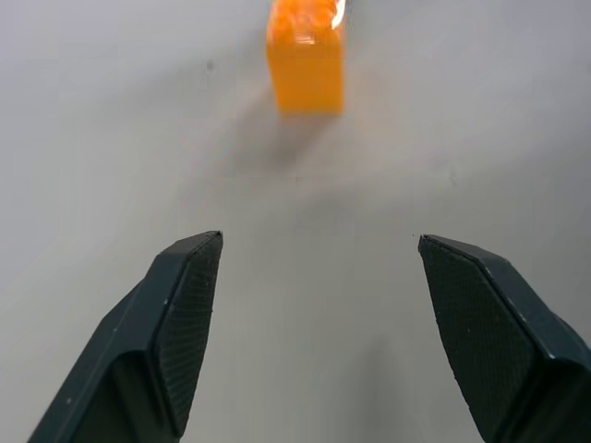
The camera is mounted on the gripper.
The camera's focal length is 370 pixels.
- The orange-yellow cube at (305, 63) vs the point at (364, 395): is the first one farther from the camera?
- yep
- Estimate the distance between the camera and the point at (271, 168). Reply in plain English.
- Looks like 17.5 centimeters.
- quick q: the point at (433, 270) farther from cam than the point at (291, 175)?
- nope
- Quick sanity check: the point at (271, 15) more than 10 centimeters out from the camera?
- yep
